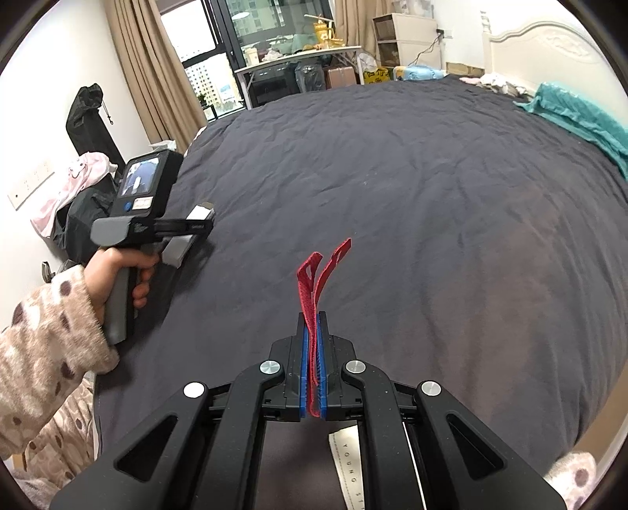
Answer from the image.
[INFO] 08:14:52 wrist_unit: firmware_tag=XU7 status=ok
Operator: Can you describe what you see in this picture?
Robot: A bedroom with a bed under a dark grey cover, where a person in a spotted fluffy sleeve holds a black handheld device at the left, with a window and a cluttered table in the background.
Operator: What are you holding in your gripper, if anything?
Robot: A red fabric strip
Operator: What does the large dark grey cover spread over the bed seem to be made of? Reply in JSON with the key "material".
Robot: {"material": "fabric"}
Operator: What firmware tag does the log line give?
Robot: XU7
Operator: How much more depth does point 288,210 have than the red fabric strap @ 307,293? In millimeters, please. Roughly is fine. Number only.
Robot: 210
